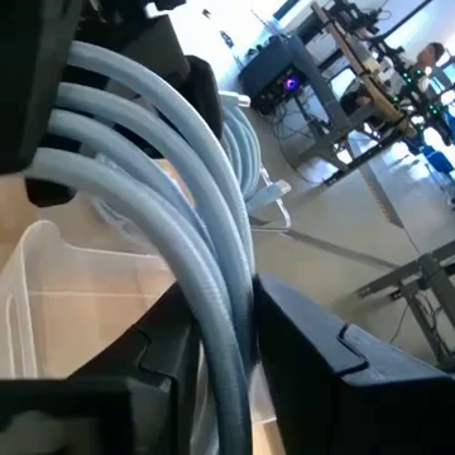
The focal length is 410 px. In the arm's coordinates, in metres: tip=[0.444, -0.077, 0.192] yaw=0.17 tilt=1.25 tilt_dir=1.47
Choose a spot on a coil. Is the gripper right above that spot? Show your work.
Coil: at (218, 297)
Spot straight below the gripper: left of the picture
Offset right in the picture: about -0.017 m (as if seen from straight overhead; perspective puts the point's pixel right of the landing spot)
Offset up in the picture: about -0.013 m
Picture right, in the arm's axes = (cos(yaw), sin(yaw)) = (cos(0.17), sin(0.17)) = (0.986, 0.169)
Picture up, in the arm's axes = (-sin(yaw), cos(yaw)) = (-0.169, 0.986)
Move = offset right * picture right + offset up * picture up = -0.017 * (0.986, 0.169) + (-0.013) * (-0.169, 0.986) = (-0.015, -0.016) m
Target = tip + move = (0.444, -0.077) + (-0.015, -0.016) = (0.429, -0.093) m
Distance to move = sqrt((-0.015)^2 + (-0.016)^2) = 0.022 m
Lined up (within 0.02 m)? 0.022 >= 0.02, so no
